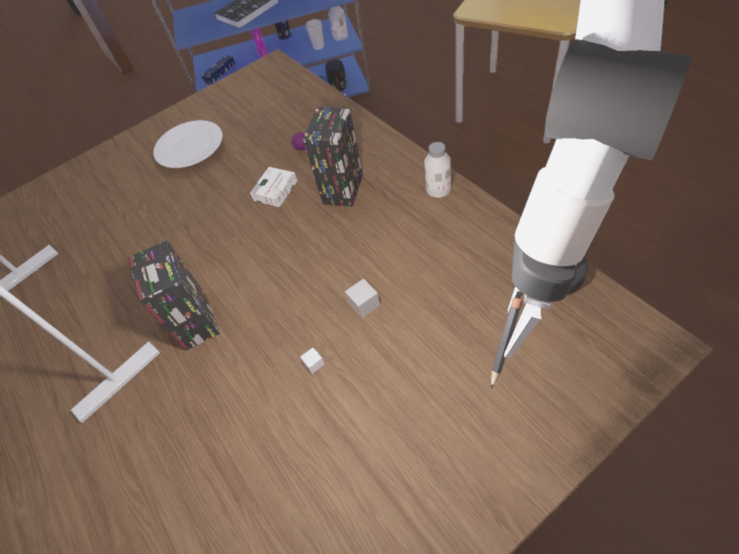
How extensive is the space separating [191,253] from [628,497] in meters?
1.200

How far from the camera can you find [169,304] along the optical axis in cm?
79.8

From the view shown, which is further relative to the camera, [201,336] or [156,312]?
[201,336]

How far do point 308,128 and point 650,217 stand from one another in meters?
1.371

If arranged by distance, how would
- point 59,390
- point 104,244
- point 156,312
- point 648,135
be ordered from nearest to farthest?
point 648,135 < point 156,312 < point 59,390 < point 104,244

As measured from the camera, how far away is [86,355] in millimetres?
795

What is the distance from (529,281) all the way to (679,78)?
0.181m

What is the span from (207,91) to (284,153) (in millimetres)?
369

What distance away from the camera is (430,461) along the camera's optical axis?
732 millimetres

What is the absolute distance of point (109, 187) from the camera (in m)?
1.183

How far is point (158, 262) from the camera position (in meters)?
0.803

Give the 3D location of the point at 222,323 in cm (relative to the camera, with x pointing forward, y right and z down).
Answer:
(92.0, -26.5, 8.4)

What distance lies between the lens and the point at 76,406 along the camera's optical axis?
0.848m

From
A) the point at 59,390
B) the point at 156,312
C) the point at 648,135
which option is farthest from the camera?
the point at 59,390

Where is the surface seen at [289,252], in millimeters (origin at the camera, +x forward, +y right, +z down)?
(995, -155, -48)

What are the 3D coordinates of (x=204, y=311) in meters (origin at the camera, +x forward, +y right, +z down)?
(0.857, -0.276, 0.058)

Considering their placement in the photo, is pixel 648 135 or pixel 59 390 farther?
pixel 59 390

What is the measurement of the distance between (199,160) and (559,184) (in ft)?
3.149

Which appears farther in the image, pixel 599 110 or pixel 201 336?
pixel 201 336

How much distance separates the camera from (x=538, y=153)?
2024 millimetres

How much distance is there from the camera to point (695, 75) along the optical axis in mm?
2167

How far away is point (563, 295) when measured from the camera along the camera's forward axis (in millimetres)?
444

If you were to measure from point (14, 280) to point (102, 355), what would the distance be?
0.302 meters
